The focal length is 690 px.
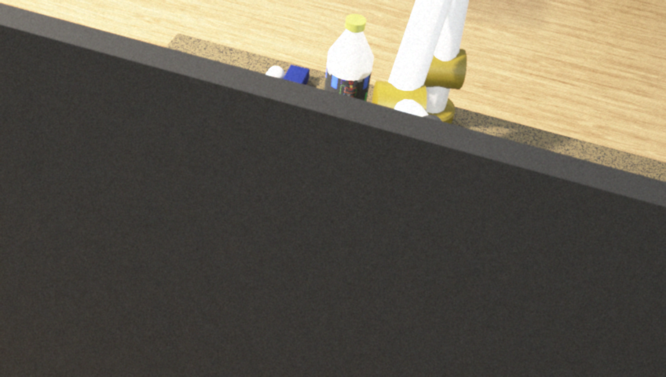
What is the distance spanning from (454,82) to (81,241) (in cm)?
71.3

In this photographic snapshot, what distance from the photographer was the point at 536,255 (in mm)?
403

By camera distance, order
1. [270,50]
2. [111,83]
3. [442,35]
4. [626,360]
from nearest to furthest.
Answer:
[111,83]
[626,360]
[442,35]
[270,50]

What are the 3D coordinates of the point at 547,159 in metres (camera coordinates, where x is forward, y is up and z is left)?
(0.370, 0.015, -0.115)

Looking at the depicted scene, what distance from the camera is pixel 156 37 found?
244.4 centimetres

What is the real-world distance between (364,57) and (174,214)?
2.008 ft

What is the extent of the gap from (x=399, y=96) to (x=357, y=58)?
0.096 metres

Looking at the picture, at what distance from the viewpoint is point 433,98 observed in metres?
1.131

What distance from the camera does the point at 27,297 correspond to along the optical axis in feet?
2.067

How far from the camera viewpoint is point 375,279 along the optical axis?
1.517 ft

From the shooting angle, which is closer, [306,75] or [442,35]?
[442,35]

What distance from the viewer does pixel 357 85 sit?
1055 millimetres

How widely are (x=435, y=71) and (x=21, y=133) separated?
2.409 ft

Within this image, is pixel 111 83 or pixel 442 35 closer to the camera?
pixel 111 83

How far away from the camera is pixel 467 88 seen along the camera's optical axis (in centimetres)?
241.3

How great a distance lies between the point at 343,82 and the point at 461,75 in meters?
0.192

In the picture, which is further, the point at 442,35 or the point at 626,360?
the point at 442,35

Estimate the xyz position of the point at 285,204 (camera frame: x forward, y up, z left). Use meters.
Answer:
(0.439, -0.010, 0.030)

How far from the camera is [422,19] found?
978 mm

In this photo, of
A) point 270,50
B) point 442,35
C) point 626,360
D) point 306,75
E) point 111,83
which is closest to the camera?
point 111,83

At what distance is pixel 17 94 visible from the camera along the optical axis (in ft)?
1.458

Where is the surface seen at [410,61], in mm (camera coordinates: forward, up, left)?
(984, 181, -110)

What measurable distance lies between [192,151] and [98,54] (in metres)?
0.079
